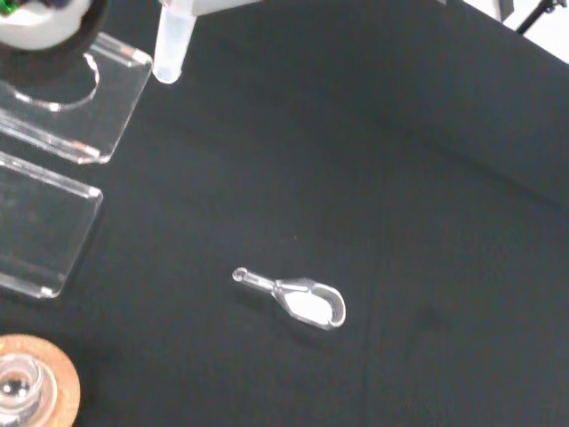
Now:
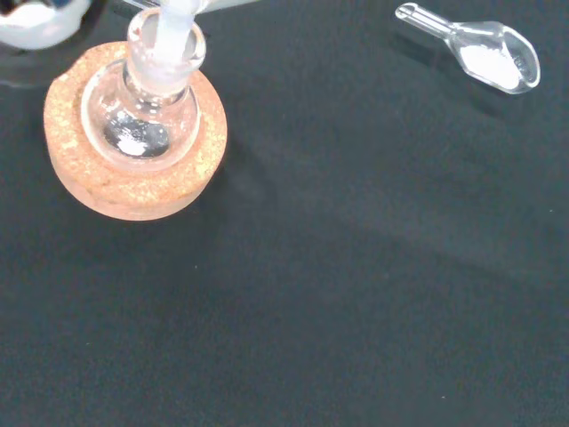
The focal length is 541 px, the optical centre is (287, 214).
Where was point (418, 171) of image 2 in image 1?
[245, 403]
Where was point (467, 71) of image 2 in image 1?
[290, 314]
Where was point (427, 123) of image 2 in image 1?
[255, 360]
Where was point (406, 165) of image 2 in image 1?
[236, 399]
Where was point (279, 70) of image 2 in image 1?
[136, 330]
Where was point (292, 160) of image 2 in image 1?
[140, 405]
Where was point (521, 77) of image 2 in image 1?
[331, 317]
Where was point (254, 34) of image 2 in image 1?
[118, 302]
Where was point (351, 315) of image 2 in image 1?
out of view
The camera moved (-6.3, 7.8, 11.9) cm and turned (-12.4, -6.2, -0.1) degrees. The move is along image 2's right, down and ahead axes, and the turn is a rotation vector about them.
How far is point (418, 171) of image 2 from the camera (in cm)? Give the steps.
Match in image 1: (245, 403)
Lens distortion: small
Corrected for the turn = (245, 403) rotated by (12.4, 6.2, 0.1) degrees = (304, 279)
Disparity in x = 304 - 418 = -114 px
Pixels from centre = 304 - 287 = 17 px
Depth = (focal length × move right - pixels from centre × move ahead) / disparity = (541 × (-6.3) - 17 × 11.9) / (-114) = (-3408.3 - 202.3) / (-114) = -3610.6 / (-114) = 31.7 cm
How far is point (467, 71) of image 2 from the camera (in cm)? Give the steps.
Match in image 1: (290, 314)
Lens distortion: small
Corrected for the turn = (290, 314) rotated by (12.4, 6.2, 0.1) degrees = (348, 196)
Disparity in y = 196 - 71 = 125 px
Pixels from centre = 196 - 214 = -18 px
Depth = (focal length × move down - pixels from centre × move ahead) / disparity = (541 × 7.8 - (-18) × 11.9) / 125 = (4219.8 - (-214.2)) / 125 = 4434 / 125 = 35.5 cm
